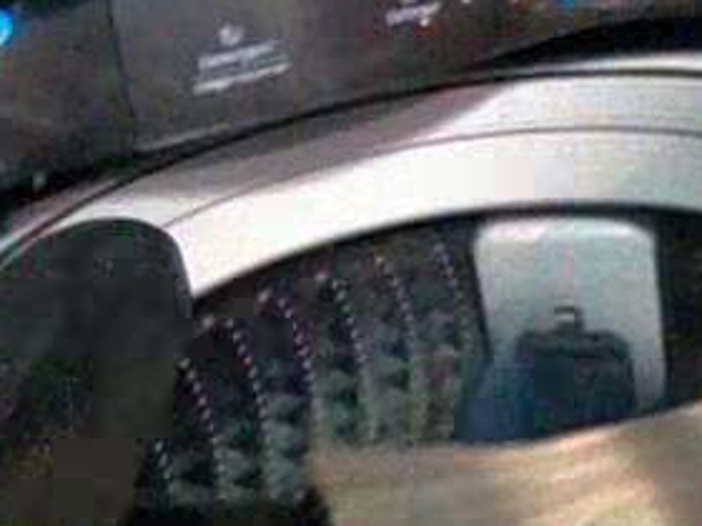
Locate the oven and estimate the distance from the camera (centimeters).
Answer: not visible
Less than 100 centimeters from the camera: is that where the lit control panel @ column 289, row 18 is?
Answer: yes
